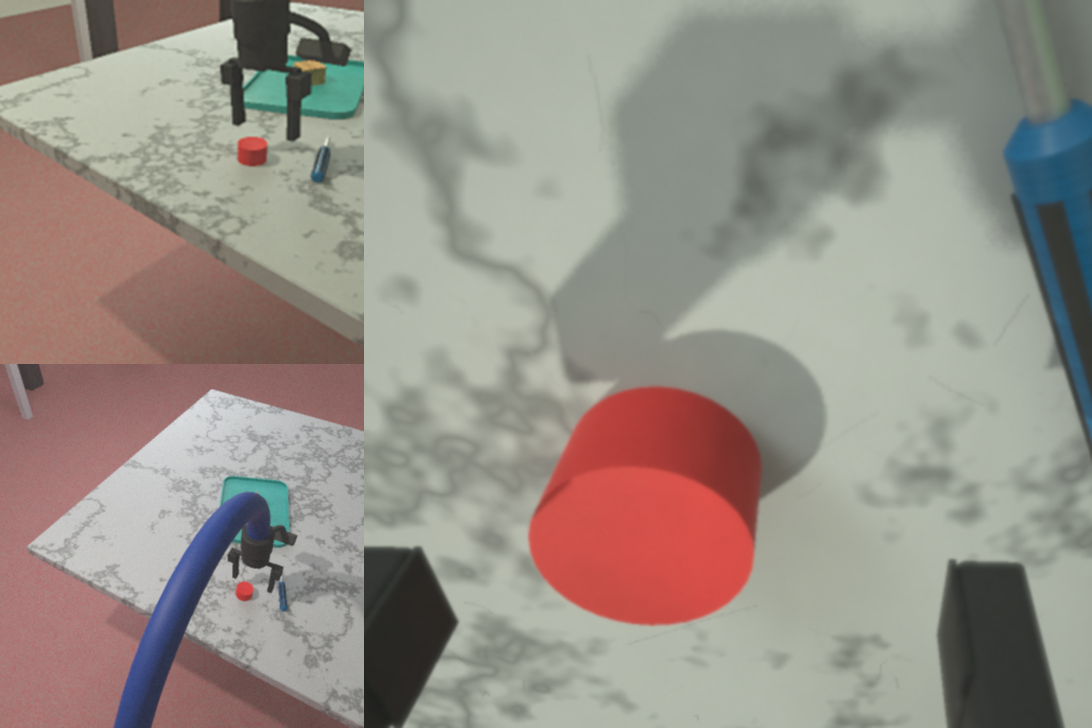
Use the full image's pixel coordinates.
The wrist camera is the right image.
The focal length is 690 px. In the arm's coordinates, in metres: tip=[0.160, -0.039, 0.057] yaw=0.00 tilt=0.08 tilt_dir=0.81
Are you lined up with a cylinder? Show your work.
Cylinder: at (651, 508)
Spot straight below the gripper: (705, 510)
Error right in the image ≈ -0.009 m
Error up in the image ≈ 0.001 m
Image right, in the arm's axes = (cos(yaw), sin(yaw)) = (cos(0.00), sin(0.00)) = (1.000, 0.000)
Image up, in the arm's axes = (-sin(yaw), cos(yaw)) = (0.000, 1.000)
Move = error right · image right + error up · image up = -0.009 · (1.000, 0.000) + 0.001 · (0.000, 1.000) = (-0.009, 0.001) m
Target = tip + move = (0.160, -0.039) + (-0.009, 0.001) = (0.151, -0.038) m
Length of the move = √((-0.009)² + 0.001²) = 0.009 m
Lined up (within 0.02 m)? 0.009 < 0.02, so yes
